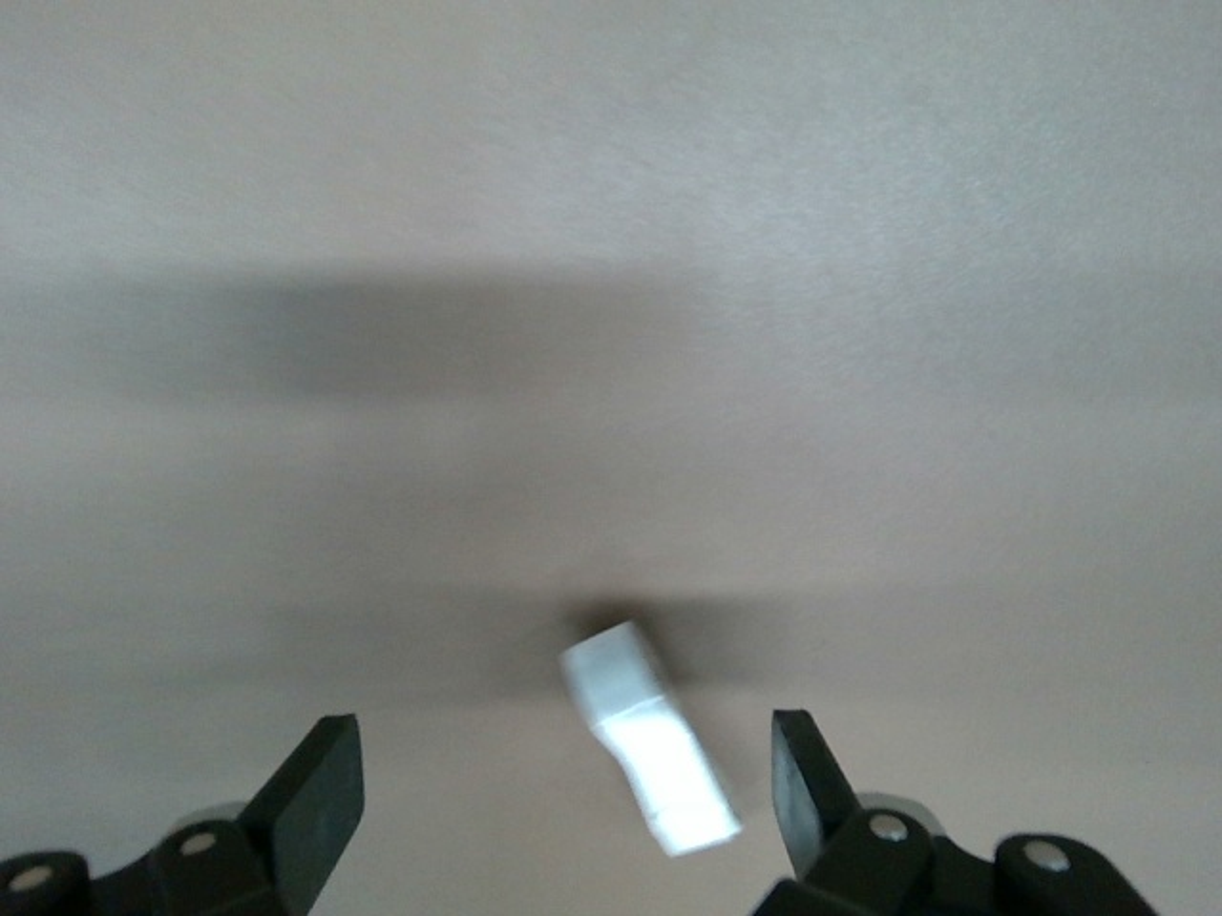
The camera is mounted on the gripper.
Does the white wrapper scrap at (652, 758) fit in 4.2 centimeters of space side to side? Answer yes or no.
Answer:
yes
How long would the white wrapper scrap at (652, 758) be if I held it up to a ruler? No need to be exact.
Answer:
7 centimeters
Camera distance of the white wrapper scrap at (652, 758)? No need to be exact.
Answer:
19 centimeters
